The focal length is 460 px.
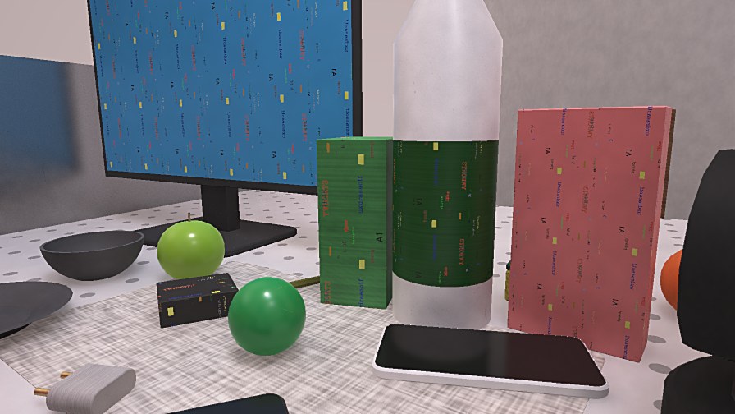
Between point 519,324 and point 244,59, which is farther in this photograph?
point 244,59

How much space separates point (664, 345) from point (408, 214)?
0.721ft

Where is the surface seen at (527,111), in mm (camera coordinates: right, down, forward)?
(122, -73, 350)

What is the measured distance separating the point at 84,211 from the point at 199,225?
0.485 m

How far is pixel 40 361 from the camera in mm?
334

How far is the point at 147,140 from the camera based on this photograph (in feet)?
2.464

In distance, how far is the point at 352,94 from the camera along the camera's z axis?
540mm

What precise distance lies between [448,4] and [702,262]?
24.1 cm

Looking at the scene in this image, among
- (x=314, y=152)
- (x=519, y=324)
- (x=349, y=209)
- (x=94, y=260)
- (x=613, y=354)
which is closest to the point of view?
(x=613, y=354)

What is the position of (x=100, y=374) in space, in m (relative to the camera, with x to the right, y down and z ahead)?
(-0.165, 0.104, 0.285)

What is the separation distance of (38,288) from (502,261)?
0.503m

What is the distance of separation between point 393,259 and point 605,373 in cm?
17.9

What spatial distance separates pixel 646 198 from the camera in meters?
0.310

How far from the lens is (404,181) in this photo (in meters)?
0.370

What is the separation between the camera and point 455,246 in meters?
0.361

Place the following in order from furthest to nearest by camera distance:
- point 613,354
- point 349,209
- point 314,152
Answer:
point 314,152, point 349,209, point 613,354

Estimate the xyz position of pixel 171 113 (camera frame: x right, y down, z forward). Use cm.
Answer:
(-30.2, -14.4, 70.9)

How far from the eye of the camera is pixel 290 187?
610 millimetres

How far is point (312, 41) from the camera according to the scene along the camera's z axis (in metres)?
0.557

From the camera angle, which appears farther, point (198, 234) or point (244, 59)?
point (244, 59)

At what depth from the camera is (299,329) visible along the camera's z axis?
1.091 feet

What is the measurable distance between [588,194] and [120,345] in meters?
0.371
